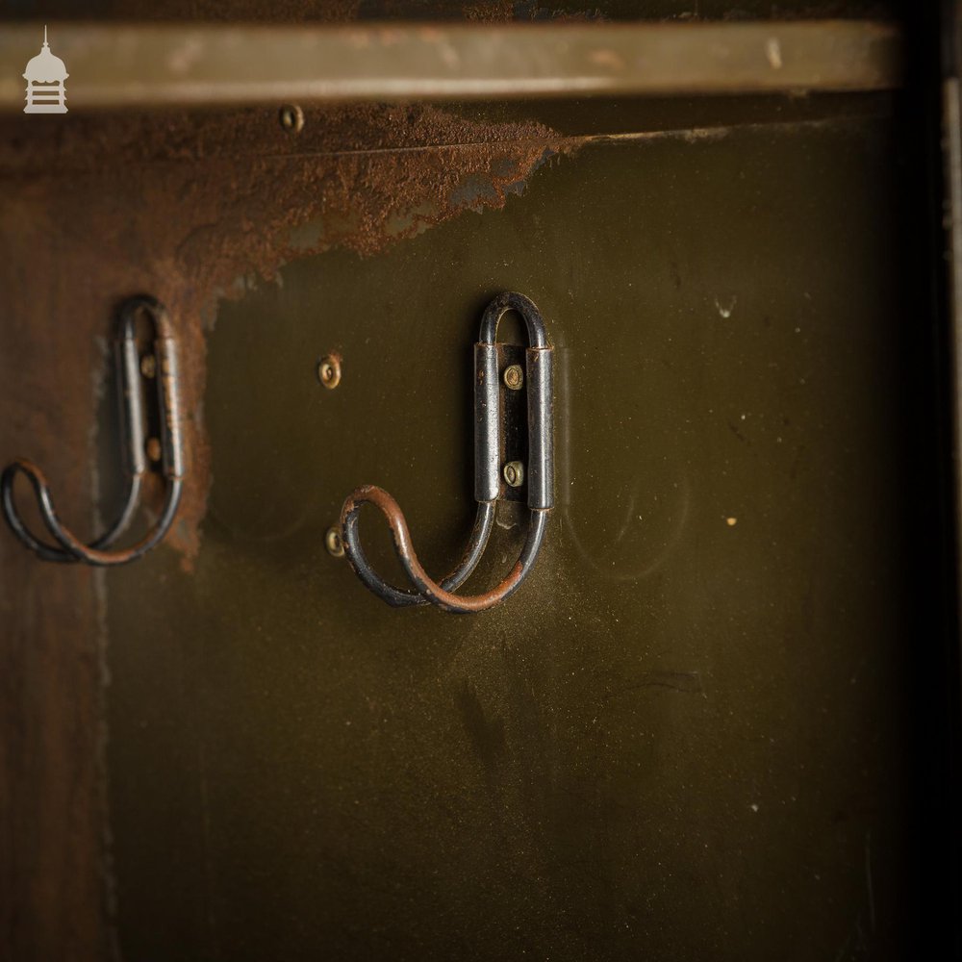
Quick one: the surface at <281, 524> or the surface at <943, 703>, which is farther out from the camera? The surface at <281, 524>
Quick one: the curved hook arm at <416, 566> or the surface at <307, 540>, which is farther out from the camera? The surface at <307, 540>
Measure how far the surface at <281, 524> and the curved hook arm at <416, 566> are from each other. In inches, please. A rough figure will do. About 4 inches
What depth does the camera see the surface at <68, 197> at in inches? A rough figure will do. About 23 inches
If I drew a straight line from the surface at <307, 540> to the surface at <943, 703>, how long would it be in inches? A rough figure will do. About 8 inches
